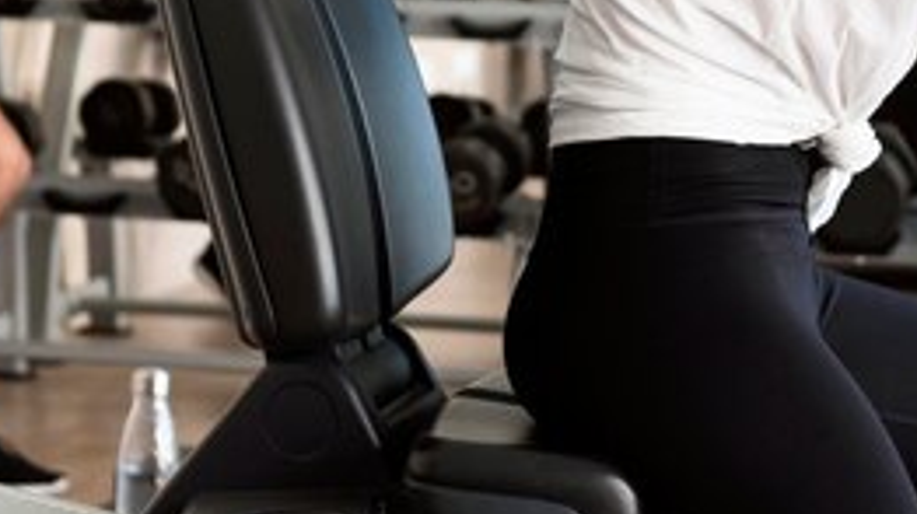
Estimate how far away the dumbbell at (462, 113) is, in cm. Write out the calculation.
Endpoints: (430, 111), (495, 111)
True span ≈ 12.3 cm
Apparent span = 495 - 430 = 65 px
Focal length ≈ 2560 px
Depth = focal length · true span / apparent span = 2560 · 12.3 / 65 = 484.4 cm
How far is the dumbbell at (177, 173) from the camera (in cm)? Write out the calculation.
Endpoints: (174, 138), (186, 221)
True span ≈ 14.7 cm
Apparent span = √((186 - 174)² + (221 - 138)²) = 84 px
Depth = focal length · true span / apparent span = 2560 · 14.7 / 84 = 448.0 cm
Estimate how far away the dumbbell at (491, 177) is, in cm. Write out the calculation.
Endpoints: (488, 118), (488, 237)
True span ≈ 20.8 cm
Apparent span = 237 - 118 = 119 px
Depth = focal length · true span / apparent span = 2560 · 20.8 / 119 = 447.5 cm
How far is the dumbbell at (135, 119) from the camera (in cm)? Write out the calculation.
Endpoints: (78, 119), (179, 119)
True span ≈ 19.0 cm
Apparent span = 179 - 78 = 101 px
Depth = focal length · true span / apparent span = 2560 · 19.0 / 101 = 481.6 cm
